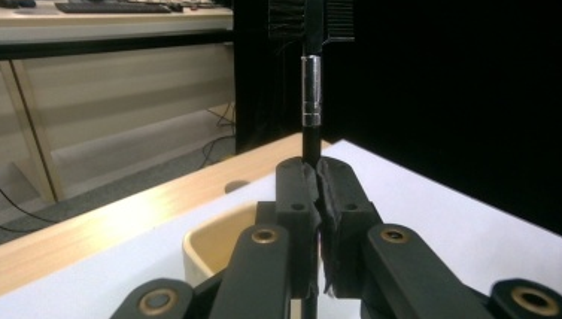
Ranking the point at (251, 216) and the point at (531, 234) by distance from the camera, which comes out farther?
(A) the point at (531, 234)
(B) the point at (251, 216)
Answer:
(A) the point at (531, 234)
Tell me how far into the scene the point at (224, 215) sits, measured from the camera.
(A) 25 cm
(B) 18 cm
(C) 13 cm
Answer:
(A) 25 cm
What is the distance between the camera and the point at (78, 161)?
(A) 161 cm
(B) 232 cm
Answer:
(A) 161 cm
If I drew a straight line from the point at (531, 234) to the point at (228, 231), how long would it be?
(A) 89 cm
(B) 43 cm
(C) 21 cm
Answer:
(B) 43 cm
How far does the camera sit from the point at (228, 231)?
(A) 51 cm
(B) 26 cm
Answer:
(B) 26 cm
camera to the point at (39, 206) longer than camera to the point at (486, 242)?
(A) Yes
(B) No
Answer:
(A) Yes
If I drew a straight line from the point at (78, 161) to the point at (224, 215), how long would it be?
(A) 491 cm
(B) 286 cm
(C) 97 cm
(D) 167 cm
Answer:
(D) 167 cm
